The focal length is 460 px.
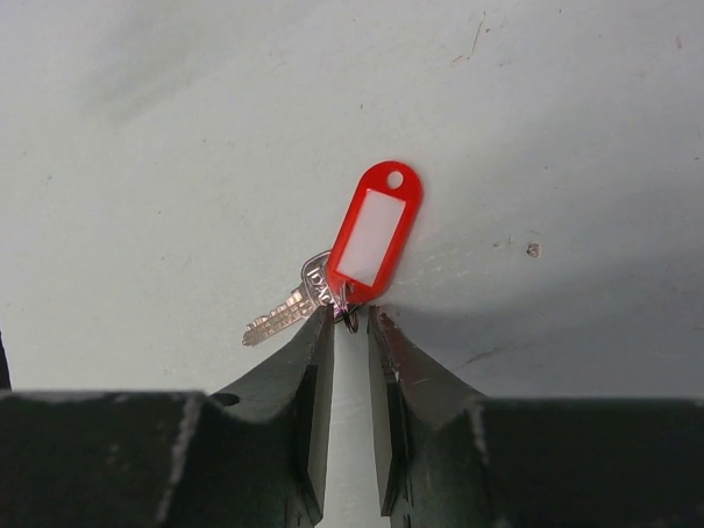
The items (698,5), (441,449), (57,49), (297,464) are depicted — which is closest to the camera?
(441,449)

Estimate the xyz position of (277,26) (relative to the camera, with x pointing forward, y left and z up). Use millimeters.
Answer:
(172, 28, 90)

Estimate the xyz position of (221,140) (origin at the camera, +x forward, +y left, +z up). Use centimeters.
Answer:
(18.0, 5.1, 4.9)

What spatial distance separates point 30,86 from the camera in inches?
8.80

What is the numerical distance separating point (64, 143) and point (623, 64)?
0.755 ft

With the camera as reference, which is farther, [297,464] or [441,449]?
[297,464]

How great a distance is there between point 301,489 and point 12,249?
0.23 metres

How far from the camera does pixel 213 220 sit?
0.18 metres

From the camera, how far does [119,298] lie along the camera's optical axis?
19.8 cm

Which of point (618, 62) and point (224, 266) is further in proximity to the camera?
point (224, 266)

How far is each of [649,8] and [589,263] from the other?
7.5 centimetres

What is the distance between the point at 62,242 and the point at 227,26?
0.411 ft

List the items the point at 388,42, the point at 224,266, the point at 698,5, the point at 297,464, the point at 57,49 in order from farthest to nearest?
the point at 57,49 > the point at 224,266 > the point at 388,42 > the point at 698,5 > the point at 297,464

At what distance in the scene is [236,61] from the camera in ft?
0.58

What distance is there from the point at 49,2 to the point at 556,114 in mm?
240

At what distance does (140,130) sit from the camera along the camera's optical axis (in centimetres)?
19.6

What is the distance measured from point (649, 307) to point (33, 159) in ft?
0.87

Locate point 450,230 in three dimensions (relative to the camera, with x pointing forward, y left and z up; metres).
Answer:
(0.146, -0.032, 0.011)

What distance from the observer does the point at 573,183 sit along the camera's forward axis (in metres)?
0.13

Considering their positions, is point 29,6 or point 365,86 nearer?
point 365,86

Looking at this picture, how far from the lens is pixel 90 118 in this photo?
0.21 meters

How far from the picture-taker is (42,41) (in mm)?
221

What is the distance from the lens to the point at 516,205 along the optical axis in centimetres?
13.9
